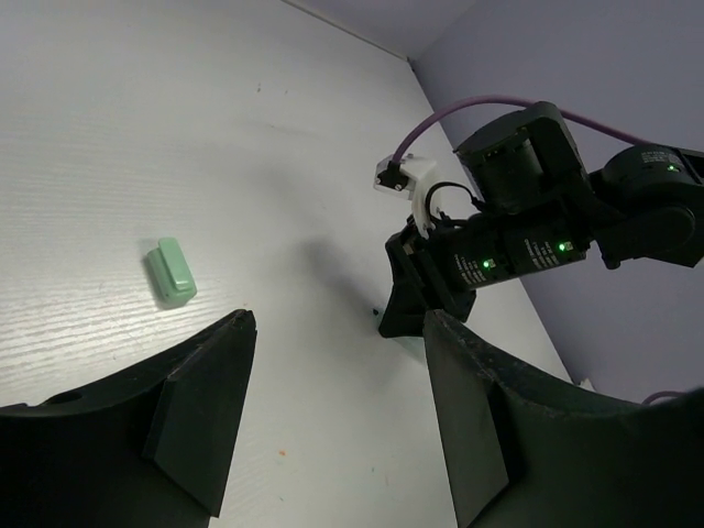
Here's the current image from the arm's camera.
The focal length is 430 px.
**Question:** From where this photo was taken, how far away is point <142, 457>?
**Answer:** 7.4cm

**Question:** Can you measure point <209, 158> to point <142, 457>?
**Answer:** 35.0cm

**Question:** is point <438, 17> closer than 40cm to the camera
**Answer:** No

